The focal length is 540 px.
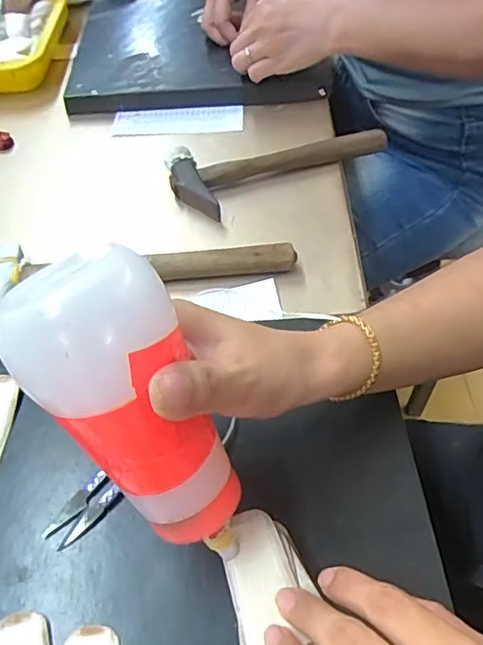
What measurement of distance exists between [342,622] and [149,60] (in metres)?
0.624

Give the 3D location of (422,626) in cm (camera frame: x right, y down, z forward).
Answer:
(6.9, 11.6, 20.2)

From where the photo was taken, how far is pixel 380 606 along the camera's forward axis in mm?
215

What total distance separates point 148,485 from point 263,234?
31.7cm

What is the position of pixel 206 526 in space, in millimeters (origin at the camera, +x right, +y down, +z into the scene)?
(-15, 90, 234)

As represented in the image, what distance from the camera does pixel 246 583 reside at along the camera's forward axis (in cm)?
25.7

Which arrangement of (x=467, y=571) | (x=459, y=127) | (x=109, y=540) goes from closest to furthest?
(x=109, y=540) → (x=467, y=571) → (x=459, y=127)

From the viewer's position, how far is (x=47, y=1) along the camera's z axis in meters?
0.732

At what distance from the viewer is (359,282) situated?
1.483ft

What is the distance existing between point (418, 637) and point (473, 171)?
616 mm

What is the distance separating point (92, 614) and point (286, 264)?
0.289 m

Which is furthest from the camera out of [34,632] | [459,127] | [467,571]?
[459,127]

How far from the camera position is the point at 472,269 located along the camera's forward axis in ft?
1.115

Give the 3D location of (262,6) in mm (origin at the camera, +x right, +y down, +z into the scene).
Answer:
(21, -319, 570)

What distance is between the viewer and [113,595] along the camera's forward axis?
0.925 ft

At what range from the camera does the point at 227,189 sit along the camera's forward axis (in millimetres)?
527

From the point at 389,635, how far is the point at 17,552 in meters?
0.207

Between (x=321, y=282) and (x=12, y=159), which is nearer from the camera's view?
(x=321, y=282)

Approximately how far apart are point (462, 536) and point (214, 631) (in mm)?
212

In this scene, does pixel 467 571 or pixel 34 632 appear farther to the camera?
pixel 467 571

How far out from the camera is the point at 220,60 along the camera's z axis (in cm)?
63.8

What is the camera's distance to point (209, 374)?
0.686 feet

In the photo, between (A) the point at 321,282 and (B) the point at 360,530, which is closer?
(B) the point at 360,530
